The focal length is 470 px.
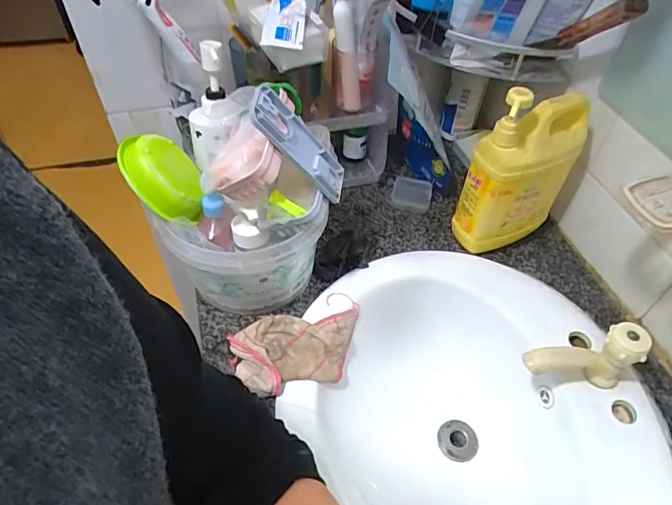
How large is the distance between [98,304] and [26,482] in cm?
6.7

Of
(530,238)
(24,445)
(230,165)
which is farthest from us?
(530,238)

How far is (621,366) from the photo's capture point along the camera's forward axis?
21.51 inches

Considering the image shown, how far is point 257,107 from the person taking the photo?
18.73 inches

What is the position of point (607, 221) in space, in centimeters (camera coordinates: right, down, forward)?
(42.7, -4.8, 74.0)

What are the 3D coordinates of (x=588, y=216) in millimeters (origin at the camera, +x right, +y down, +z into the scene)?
(401, -56, 744)

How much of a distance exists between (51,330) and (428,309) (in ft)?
1.839

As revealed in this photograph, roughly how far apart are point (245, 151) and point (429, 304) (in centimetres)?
34.8

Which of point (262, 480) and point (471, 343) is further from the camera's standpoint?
point (471, 343)

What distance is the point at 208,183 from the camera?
0.515m

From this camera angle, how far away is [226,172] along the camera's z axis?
493 millimetres

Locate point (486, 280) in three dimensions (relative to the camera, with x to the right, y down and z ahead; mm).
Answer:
(224, 42, 699)

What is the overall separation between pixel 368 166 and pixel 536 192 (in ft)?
1.032

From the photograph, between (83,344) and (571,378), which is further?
(571,378)

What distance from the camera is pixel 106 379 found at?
199mm

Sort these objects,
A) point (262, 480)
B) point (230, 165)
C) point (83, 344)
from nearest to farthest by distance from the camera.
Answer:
point (83, 344), point (262, 480), point (230, 165)

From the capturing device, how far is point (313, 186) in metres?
0.561

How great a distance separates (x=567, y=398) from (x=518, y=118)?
1.195 ft

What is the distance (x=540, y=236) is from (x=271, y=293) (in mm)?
451

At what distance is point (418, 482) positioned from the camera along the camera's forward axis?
682 millimetres

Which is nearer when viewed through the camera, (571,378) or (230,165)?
(230,165)

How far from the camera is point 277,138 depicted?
19.80 inches

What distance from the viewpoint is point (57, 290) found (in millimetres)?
185
